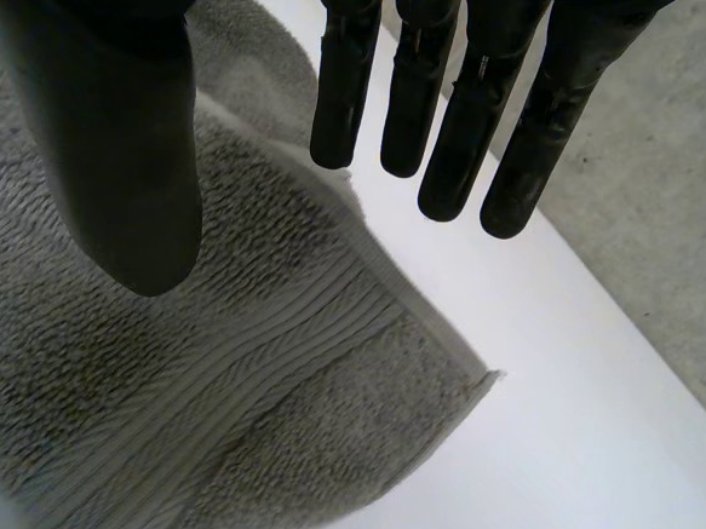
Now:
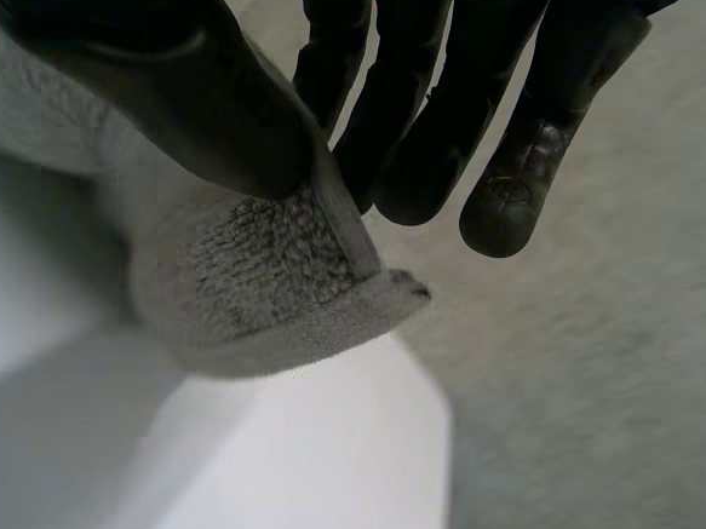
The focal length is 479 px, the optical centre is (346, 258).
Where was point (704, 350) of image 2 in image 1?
out of view
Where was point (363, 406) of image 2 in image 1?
[691, 522]
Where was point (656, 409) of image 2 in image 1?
out of view
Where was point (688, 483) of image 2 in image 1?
out of view
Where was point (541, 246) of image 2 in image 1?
out of view
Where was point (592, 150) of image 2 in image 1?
out of view
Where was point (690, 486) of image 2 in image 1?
out of view
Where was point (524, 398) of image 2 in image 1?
out of view
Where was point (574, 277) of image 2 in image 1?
out of view
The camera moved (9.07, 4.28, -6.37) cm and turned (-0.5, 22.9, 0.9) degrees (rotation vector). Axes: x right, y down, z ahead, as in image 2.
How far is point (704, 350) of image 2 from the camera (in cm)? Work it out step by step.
In image 1: out of view, so can't triangulate
Depth by eye ≈ 62.3 cm
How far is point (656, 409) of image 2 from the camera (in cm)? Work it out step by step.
In image 1: out of view, so can't triangulate
Depth by eye ≈ 65.7 cm
